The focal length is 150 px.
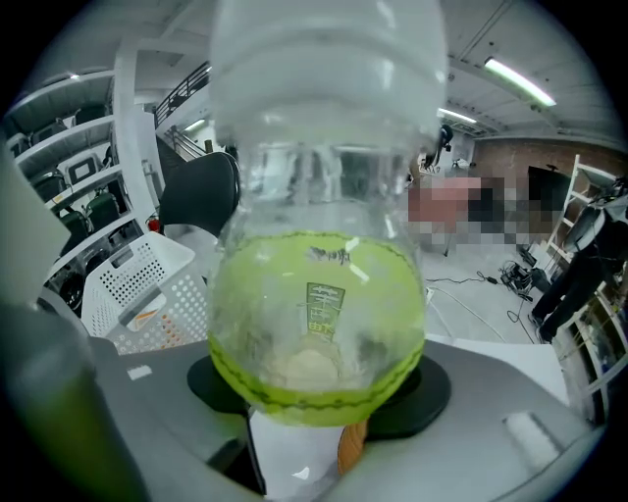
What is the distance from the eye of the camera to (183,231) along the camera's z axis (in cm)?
165.0

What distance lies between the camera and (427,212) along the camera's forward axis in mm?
1197

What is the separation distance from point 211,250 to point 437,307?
200.1 centimetres

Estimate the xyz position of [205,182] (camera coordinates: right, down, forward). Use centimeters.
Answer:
(-23.7, -15.9, 26.3)

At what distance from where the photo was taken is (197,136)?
379.7cm

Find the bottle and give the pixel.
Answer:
(319,325)

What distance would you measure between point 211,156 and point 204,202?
0.357 feet

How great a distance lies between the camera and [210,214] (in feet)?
0.890

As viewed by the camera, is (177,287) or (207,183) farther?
(207,183)

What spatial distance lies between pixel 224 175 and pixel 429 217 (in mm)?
1638

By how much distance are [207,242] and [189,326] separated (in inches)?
63.22

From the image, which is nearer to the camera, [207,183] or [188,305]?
[188,305]

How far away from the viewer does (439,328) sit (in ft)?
2.213

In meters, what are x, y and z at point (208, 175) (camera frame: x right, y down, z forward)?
(-0.229, -0.174, 0.259)

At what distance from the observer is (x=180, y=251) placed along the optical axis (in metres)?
0.242

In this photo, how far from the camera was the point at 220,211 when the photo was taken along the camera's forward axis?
252 mm

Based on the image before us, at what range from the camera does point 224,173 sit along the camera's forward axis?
24.2 centimetres
